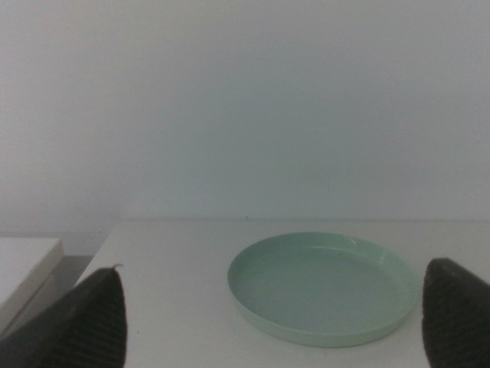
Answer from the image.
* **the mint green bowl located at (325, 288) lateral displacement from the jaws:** 2.5 inches to the right
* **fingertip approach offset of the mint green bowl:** 12.8 inches
